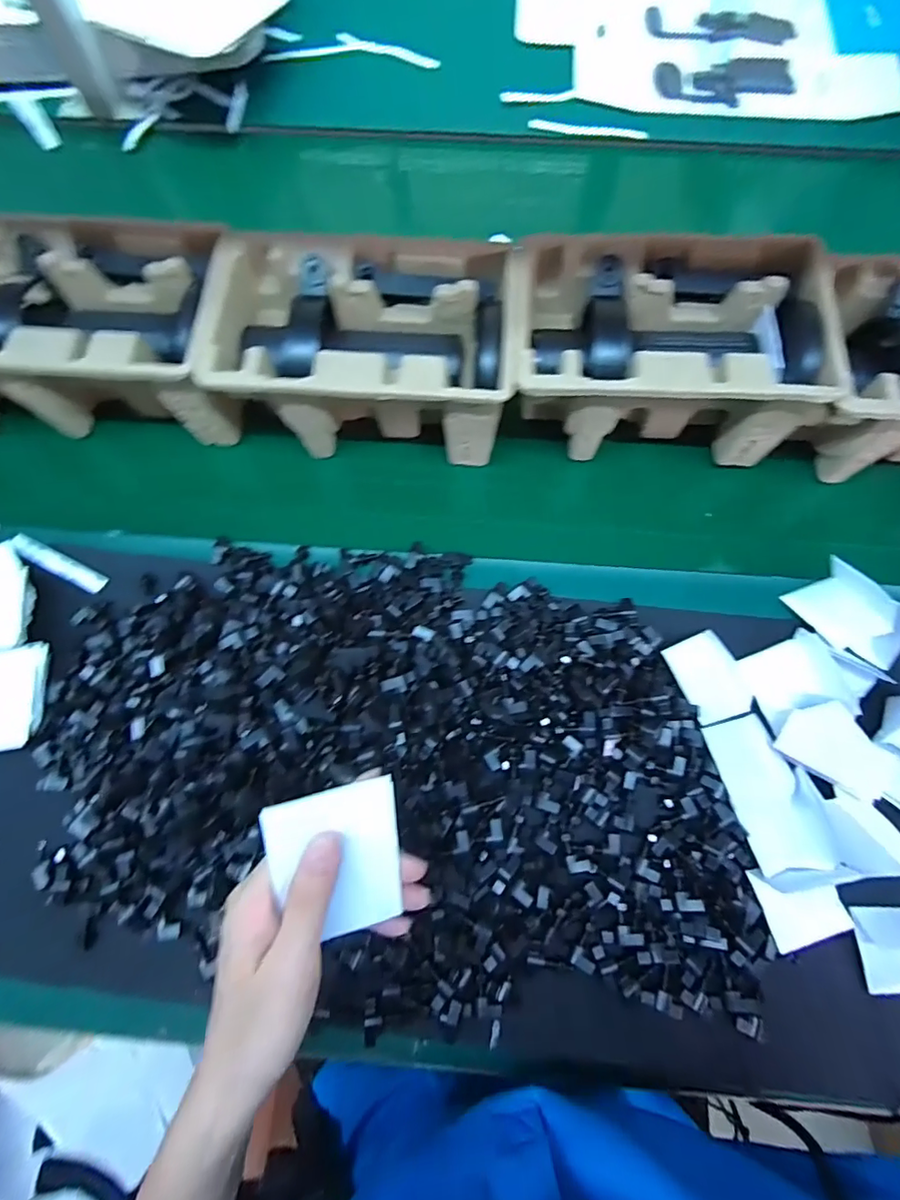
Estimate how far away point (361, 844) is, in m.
0.26
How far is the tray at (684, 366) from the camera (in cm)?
42.9
